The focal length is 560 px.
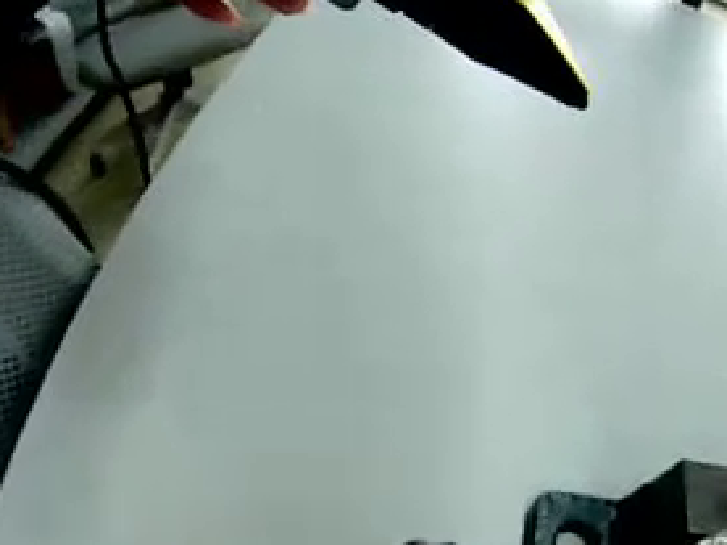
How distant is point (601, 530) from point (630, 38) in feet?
1.466

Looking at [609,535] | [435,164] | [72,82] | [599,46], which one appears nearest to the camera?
[609,535]

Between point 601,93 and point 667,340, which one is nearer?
point 667,340

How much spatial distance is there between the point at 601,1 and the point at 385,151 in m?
0.412

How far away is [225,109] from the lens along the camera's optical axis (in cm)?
31.1

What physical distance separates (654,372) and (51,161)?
6.282 ft

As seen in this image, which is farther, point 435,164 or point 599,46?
point 599,46

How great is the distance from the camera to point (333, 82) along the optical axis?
329 millimetres

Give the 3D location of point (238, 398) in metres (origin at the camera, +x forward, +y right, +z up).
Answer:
(0.177, -0.041, -0.041)

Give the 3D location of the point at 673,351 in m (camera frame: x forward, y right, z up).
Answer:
(0.192, 0.119, -0.023)

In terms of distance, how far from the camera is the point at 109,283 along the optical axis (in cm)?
21.7

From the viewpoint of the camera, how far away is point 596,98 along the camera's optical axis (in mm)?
331

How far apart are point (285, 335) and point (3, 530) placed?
4.74 inches

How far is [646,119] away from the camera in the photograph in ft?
1.047

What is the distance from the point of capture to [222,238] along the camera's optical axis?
0.759ft

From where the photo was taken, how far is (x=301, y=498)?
0.500 feet

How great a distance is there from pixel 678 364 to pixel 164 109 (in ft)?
5.572

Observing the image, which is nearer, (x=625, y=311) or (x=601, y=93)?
(x=625, y=311)

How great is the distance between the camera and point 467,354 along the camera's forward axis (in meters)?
0.189

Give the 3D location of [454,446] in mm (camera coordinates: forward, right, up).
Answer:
(165, 29, -53)

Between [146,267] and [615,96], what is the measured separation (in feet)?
0.997

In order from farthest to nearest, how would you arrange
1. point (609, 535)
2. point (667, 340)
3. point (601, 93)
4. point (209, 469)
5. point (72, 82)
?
point (72, 82)
point (601, 93)
point (667, 340)
point (209, 469)
point (609, 535)

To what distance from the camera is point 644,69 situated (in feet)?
1.247
